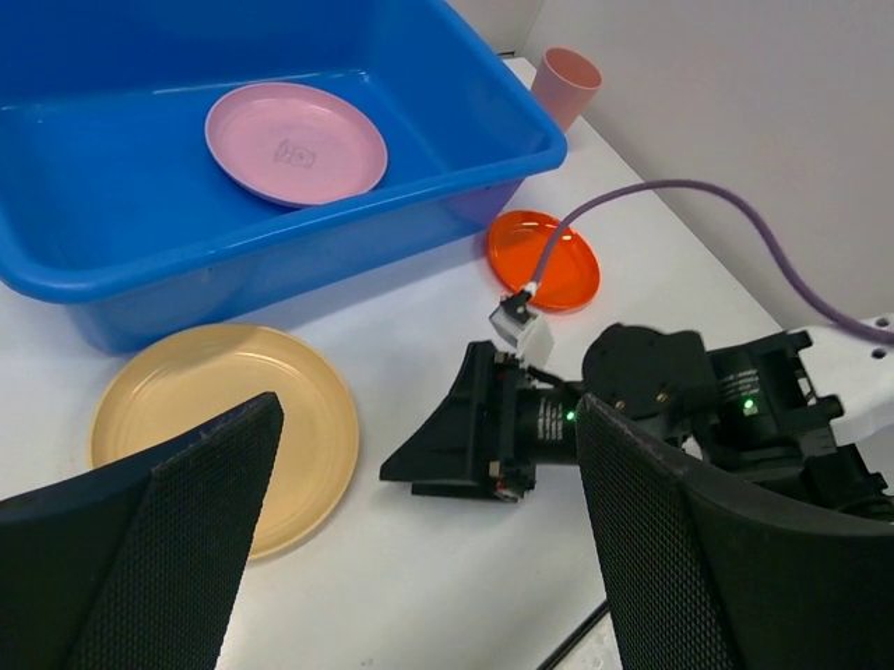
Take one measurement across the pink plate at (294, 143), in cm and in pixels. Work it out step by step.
Physical size ≈ 20.1 cm
Edge pixels: (207, 143), (384, 143)
Size in pixels = 384 - 207 = 177 px
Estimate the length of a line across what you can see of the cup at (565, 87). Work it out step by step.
Physical size ≈ 8.0 cm
Edge pixels: (537, 67), (587, 103)
Size in pixels = sqrt((587 - 537)^2 + (103 - 67)^2) = 62 px
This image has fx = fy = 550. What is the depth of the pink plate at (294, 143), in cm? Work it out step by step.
Depth = focal length * physical size / size in pixels = 550 * 20.1 / 177 = 62.5 cm
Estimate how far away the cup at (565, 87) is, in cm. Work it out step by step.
Depth = focal length * physical size / size in pixels = 550 * 8.0 / 62 = 71.0 cm
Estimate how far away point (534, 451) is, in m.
0.383
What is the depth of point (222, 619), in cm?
11.3
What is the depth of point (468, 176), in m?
0.499
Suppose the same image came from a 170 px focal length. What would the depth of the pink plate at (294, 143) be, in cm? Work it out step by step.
Depth = focal length * physical size / size in pixels = 170 * 20.1 / 177 = 19.3 cm
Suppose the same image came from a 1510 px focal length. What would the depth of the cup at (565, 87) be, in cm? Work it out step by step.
Depth = focal length * physical size / size in pixels = 1510 * 8.0 / 62 = 194.8 cm
